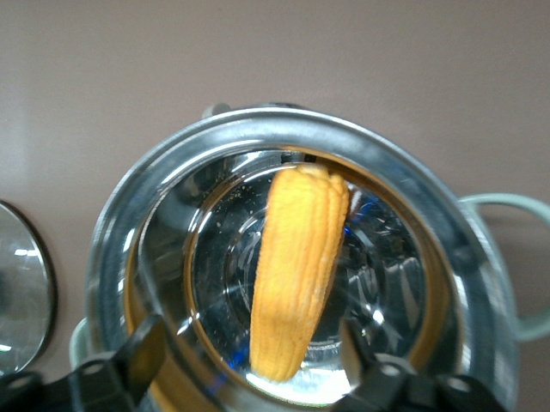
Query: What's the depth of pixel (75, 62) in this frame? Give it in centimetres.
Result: About 37.4 centimetres.
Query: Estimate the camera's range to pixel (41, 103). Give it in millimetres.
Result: About 392 millimetres.
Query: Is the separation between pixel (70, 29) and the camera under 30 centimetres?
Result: No.
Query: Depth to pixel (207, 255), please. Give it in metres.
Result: About 0.263 metres.
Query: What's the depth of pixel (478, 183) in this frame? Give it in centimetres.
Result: About 26.4 centimetres.
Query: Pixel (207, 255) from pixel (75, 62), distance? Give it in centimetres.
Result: About 29.0 centimetres.
